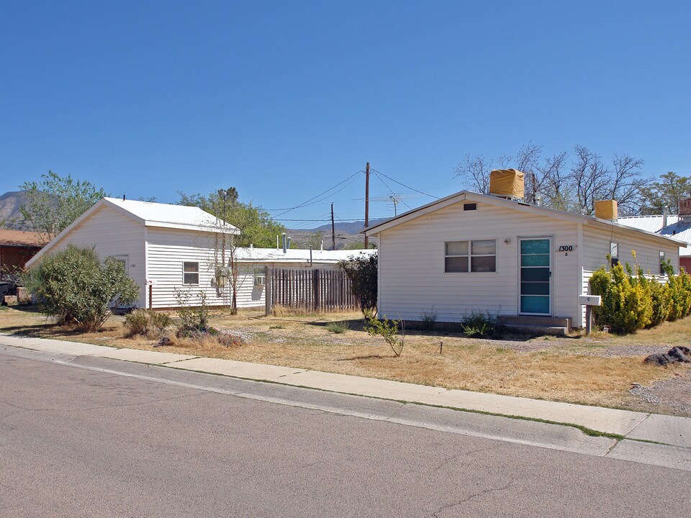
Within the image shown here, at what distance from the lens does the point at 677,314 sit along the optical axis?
2067 cm

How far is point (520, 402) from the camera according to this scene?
8.41 metres

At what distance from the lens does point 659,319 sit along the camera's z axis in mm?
18304

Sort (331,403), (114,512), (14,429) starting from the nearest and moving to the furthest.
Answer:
(114,512)
(14,429)
(331,403)

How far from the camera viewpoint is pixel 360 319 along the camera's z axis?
2158 cm

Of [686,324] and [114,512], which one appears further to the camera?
[686,324]

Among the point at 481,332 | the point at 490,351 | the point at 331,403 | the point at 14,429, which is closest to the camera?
the point at 14,429

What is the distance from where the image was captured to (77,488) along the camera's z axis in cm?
518

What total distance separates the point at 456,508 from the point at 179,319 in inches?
672

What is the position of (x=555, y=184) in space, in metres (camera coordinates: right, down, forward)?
(13.97, -4.96, 41.88)

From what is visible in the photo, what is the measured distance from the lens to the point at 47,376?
1083cm

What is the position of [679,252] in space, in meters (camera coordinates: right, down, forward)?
(14.26, -0.26, 26.94)

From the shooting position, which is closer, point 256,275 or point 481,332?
point 481,332

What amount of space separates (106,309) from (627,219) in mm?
29402

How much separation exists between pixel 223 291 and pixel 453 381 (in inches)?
716

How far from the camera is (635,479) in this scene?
555 cm

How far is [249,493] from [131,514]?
0.93m

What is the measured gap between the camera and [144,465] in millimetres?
5827

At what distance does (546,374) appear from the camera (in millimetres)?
10334

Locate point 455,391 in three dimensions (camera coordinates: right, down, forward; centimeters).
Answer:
(160, 194, 917)

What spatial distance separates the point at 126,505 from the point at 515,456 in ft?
12.1

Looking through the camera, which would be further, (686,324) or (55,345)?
(686,324)

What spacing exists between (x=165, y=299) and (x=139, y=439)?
1854 centimetres
